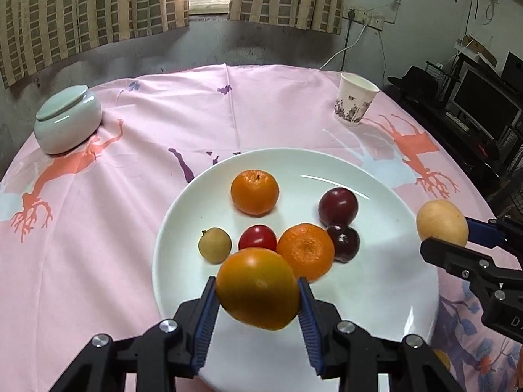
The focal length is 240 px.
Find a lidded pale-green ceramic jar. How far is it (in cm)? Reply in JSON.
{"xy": [67, 119], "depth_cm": 25.0}
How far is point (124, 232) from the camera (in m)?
0.206
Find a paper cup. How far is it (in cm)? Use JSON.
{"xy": [356, 99], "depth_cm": 32.2}
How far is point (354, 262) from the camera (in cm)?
20.6
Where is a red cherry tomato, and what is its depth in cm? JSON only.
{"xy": [257, 238], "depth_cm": 18.3}
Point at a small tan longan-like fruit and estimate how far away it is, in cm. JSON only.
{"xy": [214, 245], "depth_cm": 18.2}
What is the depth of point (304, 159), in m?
0.254
